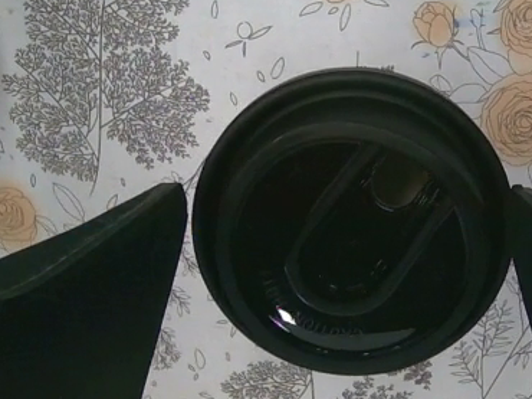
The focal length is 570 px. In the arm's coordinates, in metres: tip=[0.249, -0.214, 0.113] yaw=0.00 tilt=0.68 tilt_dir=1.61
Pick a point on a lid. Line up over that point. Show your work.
Lid: pixel (348, 208)
Going straight down, the gripper lands at: (345, 198)
Gap right in the picture ≈ 0.001 m
Gap up in the picture ≈ 0.000 m
Picture right, in the arm's axes = (cos(yaw), sin(yaw)) = (cos(0.00), sin(0.00)) = (1.000, 0.000)
Picture up, in the arm's axes = (-sin(yaw), cos(yaw)) = (0.000, 1.000)
Move = gap right · picture right + gap up · picture up = 0.001 · (1.000, 0.000) + 0.000 · (0.000, 1.000) = (0.001, 0.000) m
Goal = tip + move = (0.249, -0.214) + (0.001, 0.000) = (0.250, -0.214) m
Distance to move = √(0.001² + 0.000²) = 0.001 m
Lined up before the move (within 0.02 m)? 0.001 < 0.02, so yes
